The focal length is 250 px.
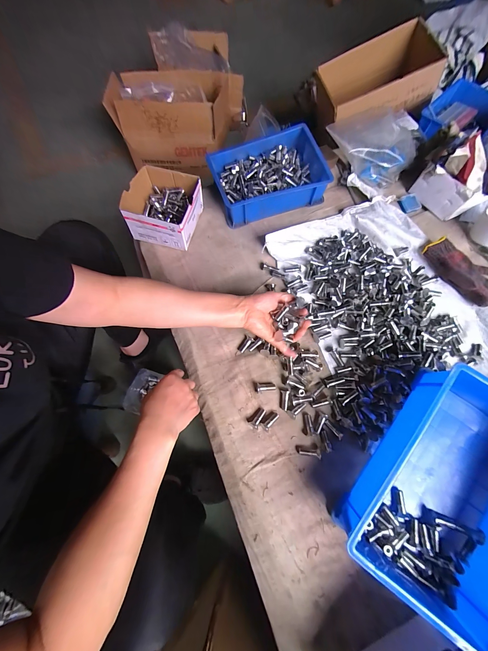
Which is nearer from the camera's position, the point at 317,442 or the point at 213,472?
the point at 317,442

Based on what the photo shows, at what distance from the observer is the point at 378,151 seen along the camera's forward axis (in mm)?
599

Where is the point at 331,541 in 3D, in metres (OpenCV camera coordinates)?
(0.134, 0.330, 0.380)

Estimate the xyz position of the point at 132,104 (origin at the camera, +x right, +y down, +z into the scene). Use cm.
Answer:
(-39.8, -78.9, 88.7)

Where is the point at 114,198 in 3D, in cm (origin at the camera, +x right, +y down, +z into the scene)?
(-65.2, -64.1, 125.4)

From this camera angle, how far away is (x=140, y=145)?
0.986m

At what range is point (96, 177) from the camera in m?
1.238

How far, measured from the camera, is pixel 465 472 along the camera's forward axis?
0.398m

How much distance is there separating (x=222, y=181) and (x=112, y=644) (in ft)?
2.504

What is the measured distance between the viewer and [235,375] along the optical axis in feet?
1.527

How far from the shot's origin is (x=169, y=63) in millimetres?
1138

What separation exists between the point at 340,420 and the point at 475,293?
0.398m

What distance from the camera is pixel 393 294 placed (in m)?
0.502

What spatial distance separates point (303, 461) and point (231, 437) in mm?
127

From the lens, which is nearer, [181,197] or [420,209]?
[181,197]

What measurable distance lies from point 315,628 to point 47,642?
33.2cm

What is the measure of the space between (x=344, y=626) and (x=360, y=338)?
0.423 meters

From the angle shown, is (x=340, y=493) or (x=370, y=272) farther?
(x=370, y=272)

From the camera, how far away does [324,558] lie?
372mm

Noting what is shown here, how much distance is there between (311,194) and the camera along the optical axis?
0.570 metres

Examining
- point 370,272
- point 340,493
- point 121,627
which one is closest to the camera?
point 121,627

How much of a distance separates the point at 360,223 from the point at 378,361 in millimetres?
345

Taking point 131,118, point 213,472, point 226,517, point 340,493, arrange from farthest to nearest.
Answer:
point 131,118 > point 226,517 > point 213,472 > point 340,493
